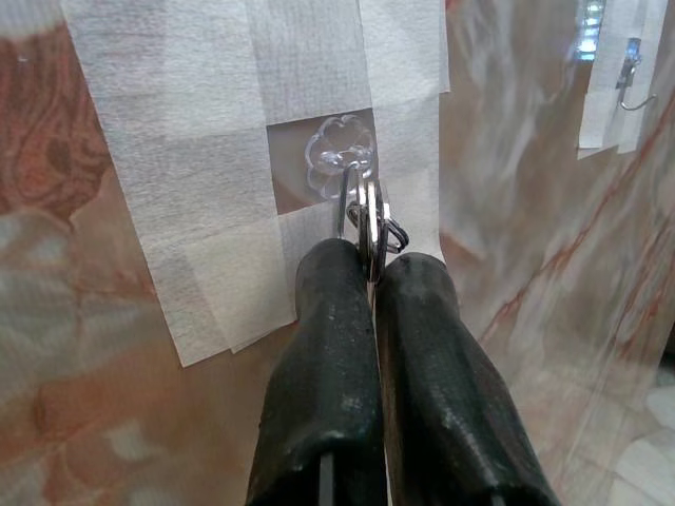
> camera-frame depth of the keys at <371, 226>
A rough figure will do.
Its depth is about 0.11 metres.
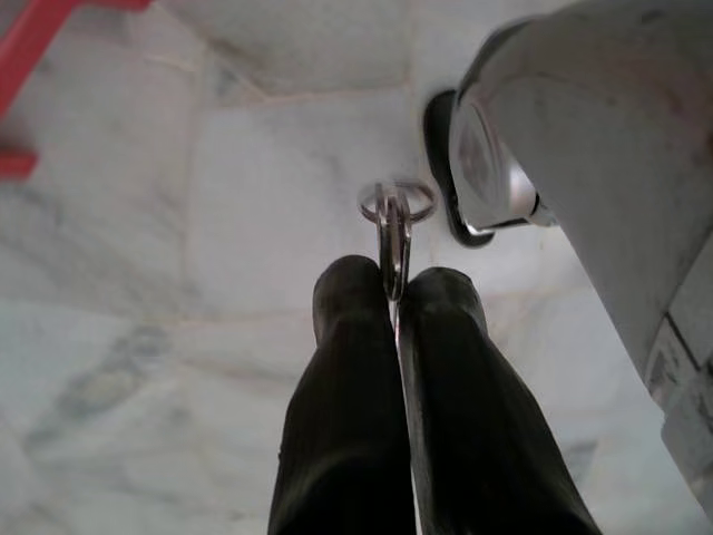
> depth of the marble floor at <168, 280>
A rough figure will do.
Its depth is about 0.64 metres.
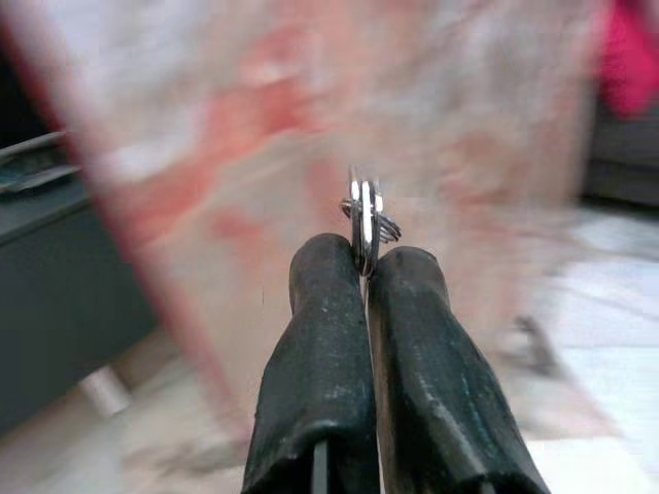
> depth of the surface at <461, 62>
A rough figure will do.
Its depth is about 0.36 metres.
